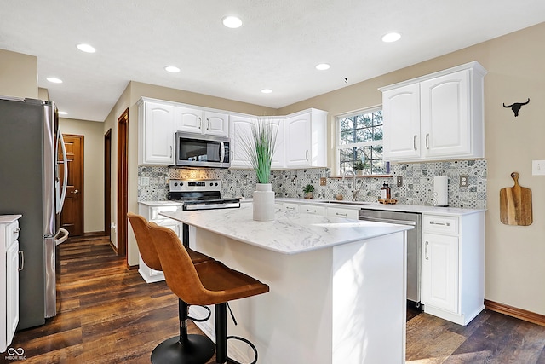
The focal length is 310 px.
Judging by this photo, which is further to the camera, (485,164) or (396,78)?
(396,78)

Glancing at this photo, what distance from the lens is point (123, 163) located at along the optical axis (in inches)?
178

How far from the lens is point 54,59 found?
325cm

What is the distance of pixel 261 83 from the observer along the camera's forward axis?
407 centimetres

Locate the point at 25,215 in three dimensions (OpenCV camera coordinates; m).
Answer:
(-1.91, 0.26, 2.39)

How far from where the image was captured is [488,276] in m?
2.80

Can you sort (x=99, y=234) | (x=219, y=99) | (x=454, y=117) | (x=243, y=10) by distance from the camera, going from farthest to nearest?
(x=99, y=234) → (x=219, y=99) → (x=454, y=117) → (x=243, y=10)

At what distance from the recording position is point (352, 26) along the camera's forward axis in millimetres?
2545

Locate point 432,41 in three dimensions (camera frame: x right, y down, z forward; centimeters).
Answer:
(146, -128, 281)

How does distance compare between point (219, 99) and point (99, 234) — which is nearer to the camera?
point (219, 99)

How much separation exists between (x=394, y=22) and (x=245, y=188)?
3.26 m

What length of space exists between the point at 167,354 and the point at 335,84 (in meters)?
3.55

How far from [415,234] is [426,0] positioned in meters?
1.86

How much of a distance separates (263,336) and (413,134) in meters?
2.39

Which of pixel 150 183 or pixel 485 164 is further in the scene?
pixel 150 183

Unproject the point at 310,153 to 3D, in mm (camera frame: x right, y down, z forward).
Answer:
(531, -394, 4320)

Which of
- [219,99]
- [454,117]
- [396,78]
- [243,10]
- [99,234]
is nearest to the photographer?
[243,10]

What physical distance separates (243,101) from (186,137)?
1347 millimetres

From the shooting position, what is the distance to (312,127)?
4309 millimetres

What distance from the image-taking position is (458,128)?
2740mm

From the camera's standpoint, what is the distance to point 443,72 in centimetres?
281

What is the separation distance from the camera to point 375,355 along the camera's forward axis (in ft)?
5.16

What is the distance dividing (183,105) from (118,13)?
1.72 meters
